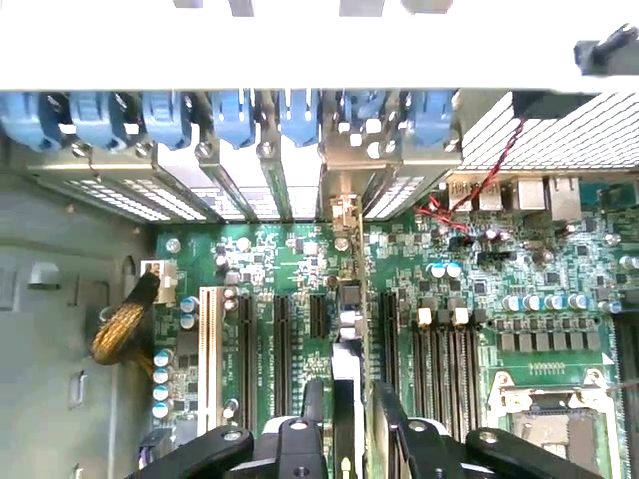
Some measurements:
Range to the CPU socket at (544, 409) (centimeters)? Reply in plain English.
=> The camera sees the CPU socket at (544, 409) at a depth of 22.8cm.
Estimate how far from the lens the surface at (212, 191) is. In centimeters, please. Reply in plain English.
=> The distance from the camera to the surface at (212, 191) comes out to 16.7cm.
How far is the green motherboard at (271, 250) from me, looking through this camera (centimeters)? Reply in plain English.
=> The green motherboard at (271, 250) has a depth from the camera of 23.7cm.
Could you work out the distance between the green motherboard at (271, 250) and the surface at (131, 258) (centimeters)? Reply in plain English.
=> From the green motherboard at (271, 250) to the surface at (131, 258) it is 7.8cm.
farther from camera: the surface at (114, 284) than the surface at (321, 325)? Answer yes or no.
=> no
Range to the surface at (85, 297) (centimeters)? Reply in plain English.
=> The range from the camera to the surface at (85, 297) is 17.3cm.
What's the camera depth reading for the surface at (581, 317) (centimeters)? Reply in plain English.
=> The estimated depth of the surface at (581, 317) from the camera is 23.6cm.
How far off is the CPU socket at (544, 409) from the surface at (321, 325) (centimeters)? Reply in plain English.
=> The estimated distance from the CPU socket at (544, 409) to the surface at (321, 325) is 14.0cm.
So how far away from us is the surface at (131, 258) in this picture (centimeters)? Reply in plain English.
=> The surface at (131, 258) is at a depth of 21.7cm.
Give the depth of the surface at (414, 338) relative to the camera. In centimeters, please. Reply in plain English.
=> The camera sees the surface at (414, 338) at a depth of 23.1cm.
